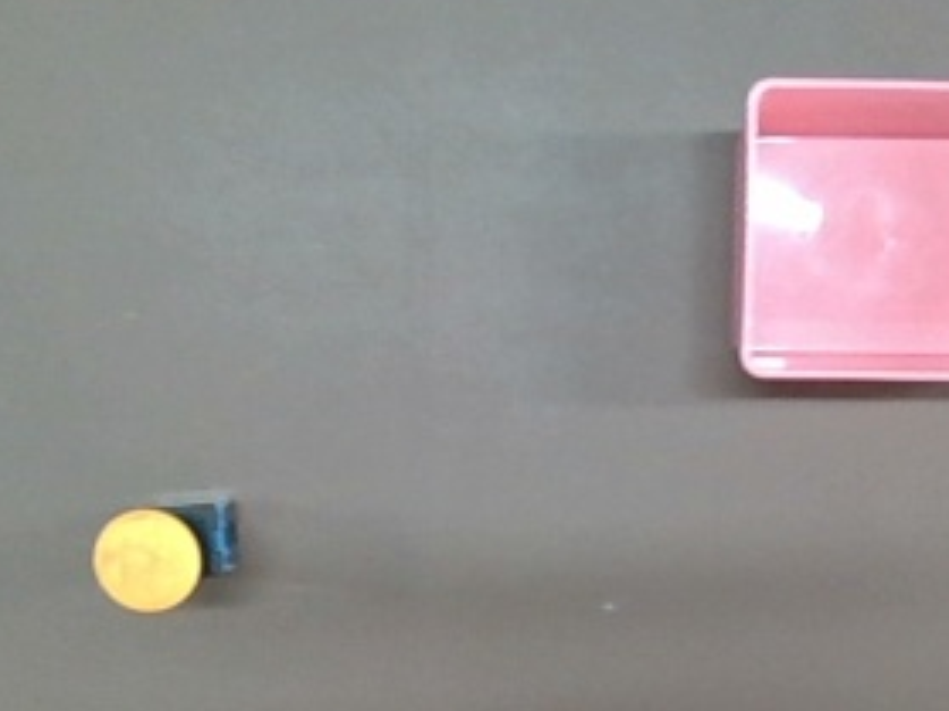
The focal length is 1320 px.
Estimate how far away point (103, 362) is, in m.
0.555
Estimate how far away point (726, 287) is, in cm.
56.1
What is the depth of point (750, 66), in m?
0.548
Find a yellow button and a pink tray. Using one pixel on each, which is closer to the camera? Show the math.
Yellow button: at (144, 556), depth ≈ 48.5 cm
Pink tray: at (933, 226), depth ≈ 55.8 cm
Comparison: 48.5 < 55.8
Closer to the camera: yellow button
